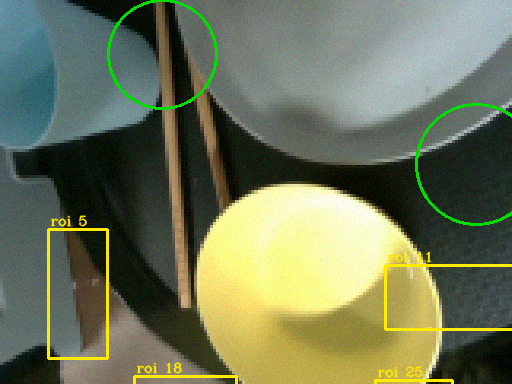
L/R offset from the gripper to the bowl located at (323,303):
1.6 inches right
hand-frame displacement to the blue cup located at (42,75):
4.7 inches left; 2.1 inches up; 6.7 inches forward
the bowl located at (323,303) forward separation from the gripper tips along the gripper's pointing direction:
4.7 inches
